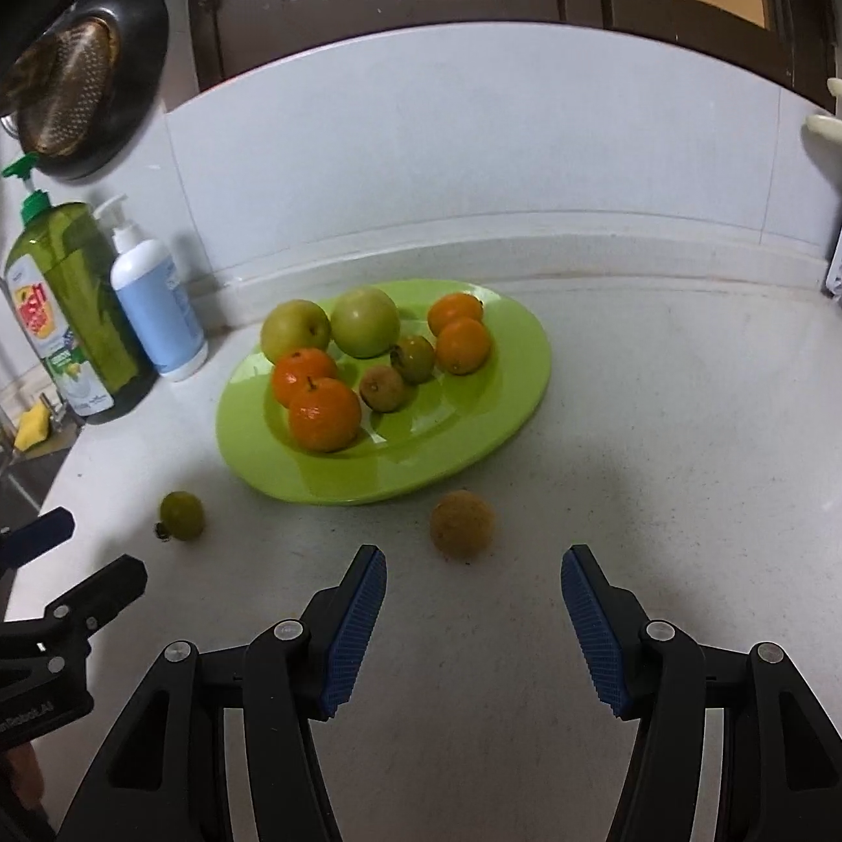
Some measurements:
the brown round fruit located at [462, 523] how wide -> About 1.1in.
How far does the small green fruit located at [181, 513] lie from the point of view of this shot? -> About 6.8in.
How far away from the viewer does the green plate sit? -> About 8.8in.
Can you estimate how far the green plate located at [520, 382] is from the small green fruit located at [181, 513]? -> About 8.0in.
